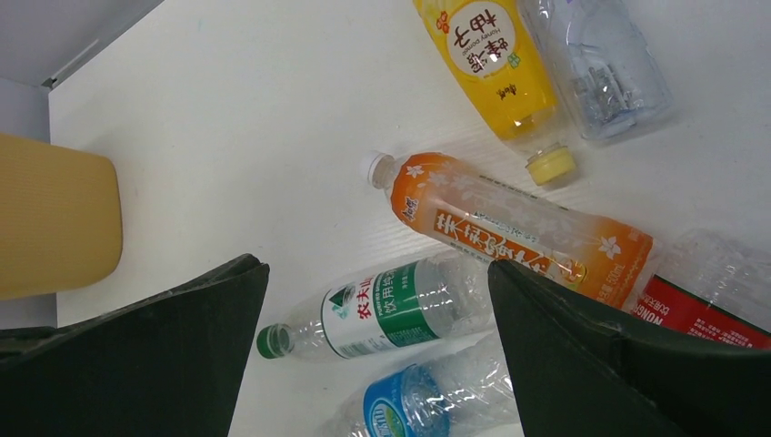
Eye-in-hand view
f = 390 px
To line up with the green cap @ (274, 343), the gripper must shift left.
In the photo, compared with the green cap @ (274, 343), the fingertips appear higher.
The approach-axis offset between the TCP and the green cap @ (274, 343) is 6.6cm.
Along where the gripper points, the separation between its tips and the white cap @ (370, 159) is 16.5cm.
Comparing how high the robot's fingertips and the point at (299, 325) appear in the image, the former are higher.
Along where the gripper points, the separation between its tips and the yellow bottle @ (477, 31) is 19.2cm.
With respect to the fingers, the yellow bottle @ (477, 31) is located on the right.
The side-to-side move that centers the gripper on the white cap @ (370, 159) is 0.8cm to the left.
